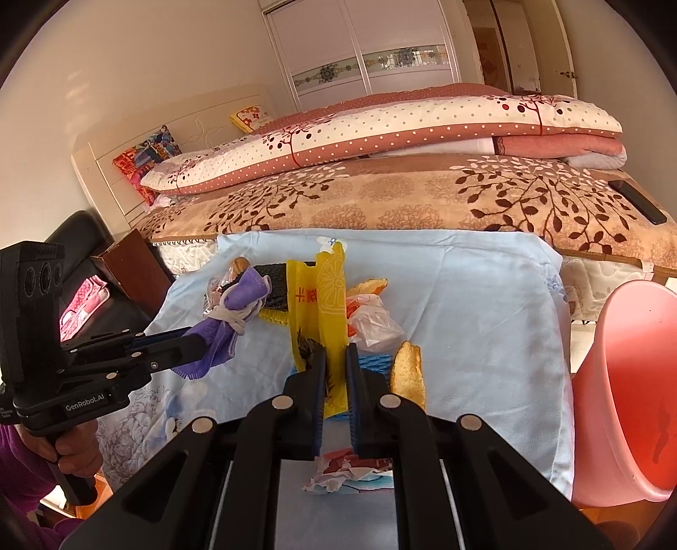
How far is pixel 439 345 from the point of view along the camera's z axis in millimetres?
207

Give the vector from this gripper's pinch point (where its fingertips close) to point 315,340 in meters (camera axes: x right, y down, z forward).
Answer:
(-0.012, -0.009, 0.004)

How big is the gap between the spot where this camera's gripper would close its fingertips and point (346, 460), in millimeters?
72

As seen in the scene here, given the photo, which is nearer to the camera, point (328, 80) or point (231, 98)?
point (231, 98)

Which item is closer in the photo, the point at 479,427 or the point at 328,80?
the point at 479,427

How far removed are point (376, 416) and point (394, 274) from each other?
0.225 metres

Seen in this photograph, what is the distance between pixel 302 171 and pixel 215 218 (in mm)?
260

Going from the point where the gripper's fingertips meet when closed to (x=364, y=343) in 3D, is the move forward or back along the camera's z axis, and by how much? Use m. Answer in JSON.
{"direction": "forward", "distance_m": 0.077}

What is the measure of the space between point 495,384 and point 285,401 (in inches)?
6.55

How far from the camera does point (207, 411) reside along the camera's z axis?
207mm

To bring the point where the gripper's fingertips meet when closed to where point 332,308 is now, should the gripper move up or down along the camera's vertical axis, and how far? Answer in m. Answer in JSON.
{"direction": "up", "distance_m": 0.026}

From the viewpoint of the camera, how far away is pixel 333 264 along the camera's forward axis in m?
0.139

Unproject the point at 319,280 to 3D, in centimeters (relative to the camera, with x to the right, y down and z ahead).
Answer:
(-0.9, -0.4, 13.7)

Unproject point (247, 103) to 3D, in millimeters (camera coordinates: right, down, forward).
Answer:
(-738, -1530, 1688)

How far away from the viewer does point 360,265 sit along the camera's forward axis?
0.311 metres

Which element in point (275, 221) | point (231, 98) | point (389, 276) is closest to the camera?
point (389, 276)

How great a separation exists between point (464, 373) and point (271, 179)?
2.301 ft

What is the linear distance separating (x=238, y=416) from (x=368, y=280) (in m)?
0.184

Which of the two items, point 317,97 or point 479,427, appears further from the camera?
point 317,97

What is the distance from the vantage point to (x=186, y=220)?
2.328ft

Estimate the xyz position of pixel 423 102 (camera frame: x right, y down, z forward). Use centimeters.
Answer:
(19.2, -40.9, 44.6)

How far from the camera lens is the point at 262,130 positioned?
1425 millimetres

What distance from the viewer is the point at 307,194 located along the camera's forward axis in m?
0.512

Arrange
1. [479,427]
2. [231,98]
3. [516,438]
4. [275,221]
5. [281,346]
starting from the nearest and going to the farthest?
[479,427] < [516,438] < [281,346] < [275,221] < [231,98]

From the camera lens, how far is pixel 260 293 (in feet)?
0.527

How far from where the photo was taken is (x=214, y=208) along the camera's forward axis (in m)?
0.670

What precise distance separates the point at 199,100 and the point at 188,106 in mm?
120
